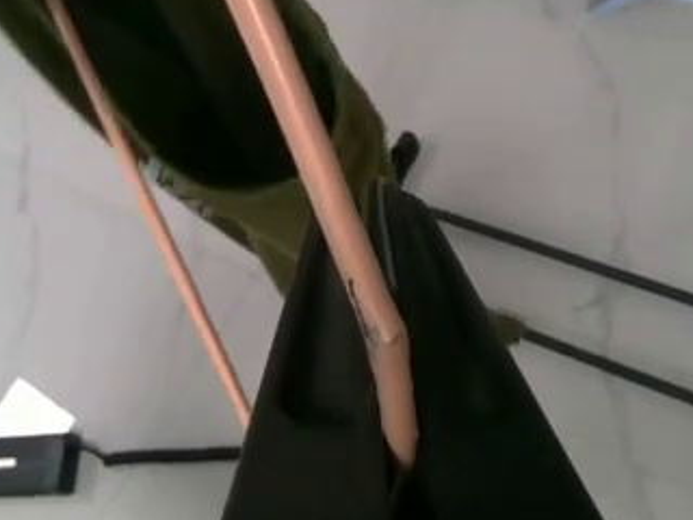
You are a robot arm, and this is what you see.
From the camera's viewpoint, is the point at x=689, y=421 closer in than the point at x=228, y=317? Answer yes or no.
yes
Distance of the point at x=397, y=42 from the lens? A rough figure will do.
about 5 ft
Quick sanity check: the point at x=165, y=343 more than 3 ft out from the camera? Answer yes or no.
yes
